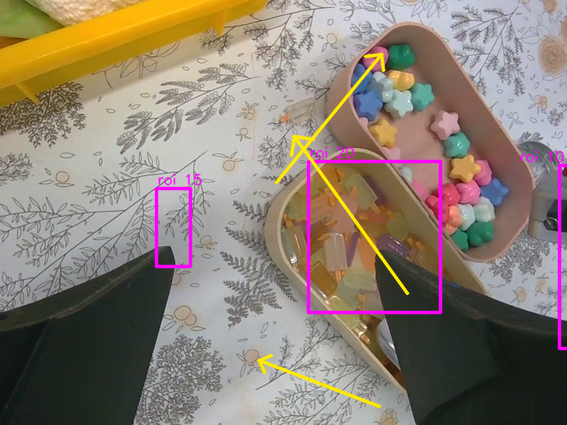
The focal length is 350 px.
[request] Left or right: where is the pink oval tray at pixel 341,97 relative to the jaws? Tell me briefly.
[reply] Right for the pink oval tray at pixel 341,97.
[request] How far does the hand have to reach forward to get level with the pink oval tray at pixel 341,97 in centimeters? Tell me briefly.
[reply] Still 13.5 cm.
